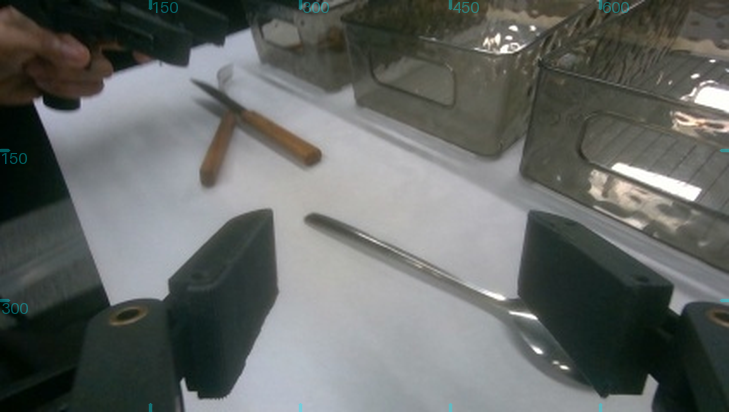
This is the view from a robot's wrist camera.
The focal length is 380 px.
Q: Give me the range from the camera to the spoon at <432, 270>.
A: Roughly 8 inches.
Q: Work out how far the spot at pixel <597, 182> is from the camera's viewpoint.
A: 8 inches.
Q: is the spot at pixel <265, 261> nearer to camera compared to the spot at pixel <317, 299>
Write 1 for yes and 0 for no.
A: 1
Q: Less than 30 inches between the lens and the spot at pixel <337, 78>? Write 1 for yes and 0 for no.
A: 1
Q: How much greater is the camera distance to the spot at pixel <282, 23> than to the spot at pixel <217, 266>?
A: 12 inches more distance.
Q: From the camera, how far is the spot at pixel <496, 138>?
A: Somewhere near 10 inches.
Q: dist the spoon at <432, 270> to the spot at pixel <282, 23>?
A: Roughly 12 inches.
